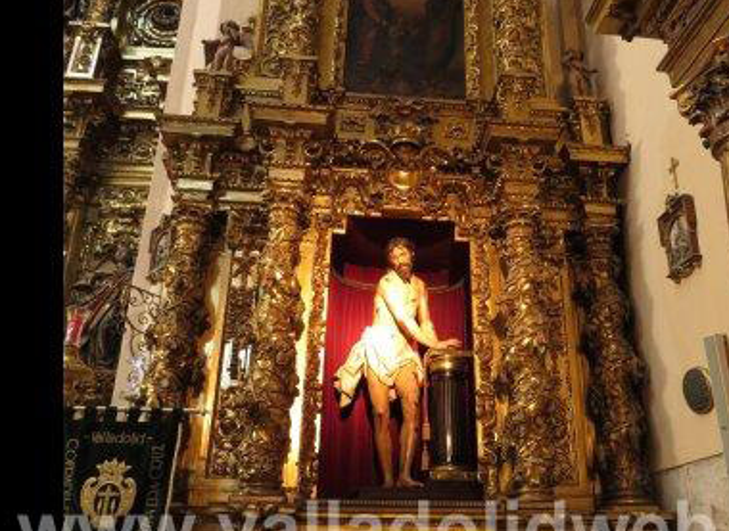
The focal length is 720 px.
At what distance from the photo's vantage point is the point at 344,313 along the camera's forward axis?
22.0ft

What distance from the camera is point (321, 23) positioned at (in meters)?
7.18

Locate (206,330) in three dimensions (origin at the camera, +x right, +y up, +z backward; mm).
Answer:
(-1250, -519, -5871)

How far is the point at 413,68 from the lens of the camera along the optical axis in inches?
281

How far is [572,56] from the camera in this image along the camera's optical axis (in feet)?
23.0

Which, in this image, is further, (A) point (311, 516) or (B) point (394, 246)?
(B) point (394, 246)

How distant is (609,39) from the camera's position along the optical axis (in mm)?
6860

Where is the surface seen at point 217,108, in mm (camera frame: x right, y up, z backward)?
(-1293, 1398, -6530)

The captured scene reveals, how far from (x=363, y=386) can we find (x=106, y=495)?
7.33ft

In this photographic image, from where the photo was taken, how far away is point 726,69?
3687mm

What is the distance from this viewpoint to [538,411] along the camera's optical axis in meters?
5.30

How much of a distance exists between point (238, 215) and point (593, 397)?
3.30 m

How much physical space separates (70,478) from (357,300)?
10.1ft

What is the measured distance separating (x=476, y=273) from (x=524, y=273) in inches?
19.5

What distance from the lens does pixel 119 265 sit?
9364mm

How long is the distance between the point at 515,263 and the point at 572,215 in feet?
2.72

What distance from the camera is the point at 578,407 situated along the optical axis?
220 inches

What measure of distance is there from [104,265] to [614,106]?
21.1ft

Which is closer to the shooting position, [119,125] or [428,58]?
[428,58]

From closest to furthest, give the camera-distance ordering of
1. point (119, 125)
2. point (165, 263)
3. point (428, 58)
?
point (165, 263)
point (428, 58)
point (119, 125)

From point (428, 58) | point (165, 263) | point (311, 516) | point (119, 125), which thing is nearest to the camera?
point (311, 516)

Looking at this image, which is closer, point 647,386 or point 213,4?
point 647,386

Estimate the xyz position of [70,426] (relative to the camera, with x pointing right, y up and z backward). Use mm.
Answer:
(-1771, -975, -4540)
